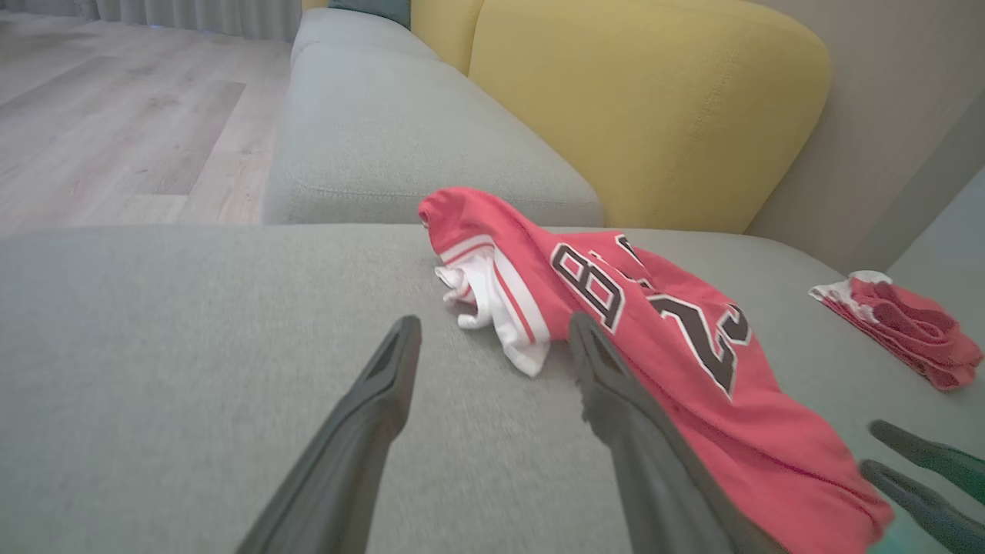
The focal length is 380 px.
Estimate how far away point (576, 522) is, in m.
0.195
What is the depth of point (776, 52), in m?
0.543
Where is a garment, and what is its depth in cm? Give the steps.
Pixel: (532, 274)
Opposite edges: (425, 199), (891, 514)
Size in the image = sqrt((891 - 425)^2 + (514 - 199)^2) = 562 px
Actual size: about 35.6 cm
Distance from the camera = focal length * actual size / size in the image = 380 * 35.6 / 562 = 24.1 cm
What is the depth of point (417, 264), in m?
0.337
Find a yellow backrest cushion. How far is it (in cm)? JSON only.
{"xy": [668, 89], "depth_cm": 61.5}
